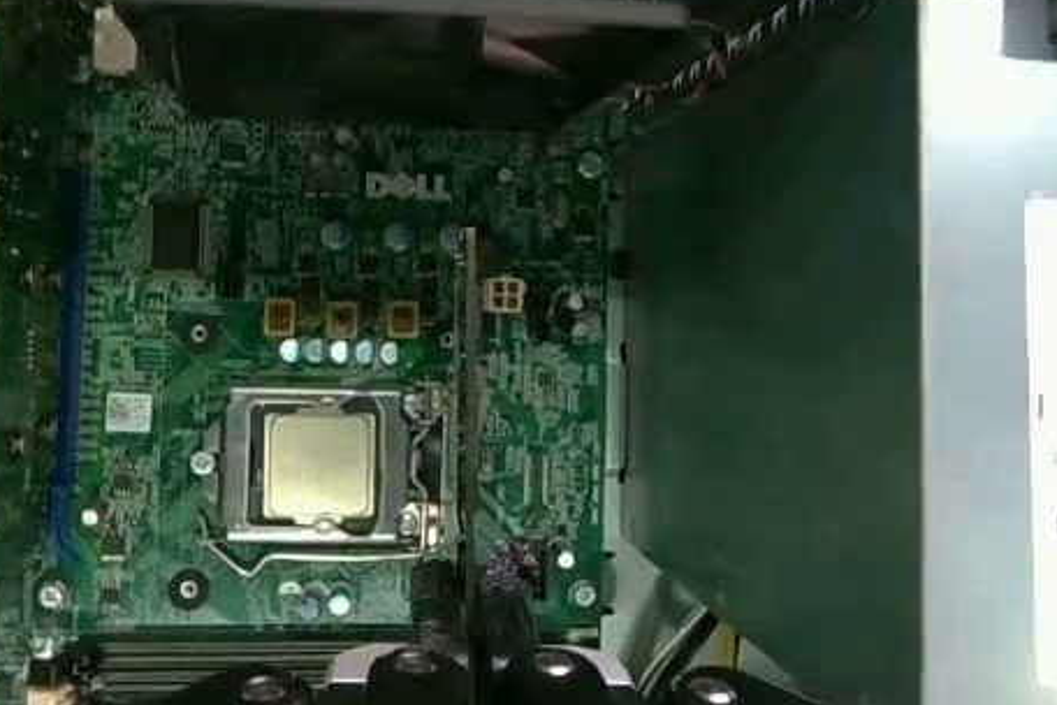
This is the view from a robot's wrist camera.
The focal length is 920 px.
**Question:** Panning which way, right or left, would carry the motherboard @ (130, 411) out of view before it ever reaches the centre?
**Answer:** Right.

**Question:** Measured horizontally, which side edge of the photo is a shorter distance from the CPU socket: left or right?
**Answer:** Left.

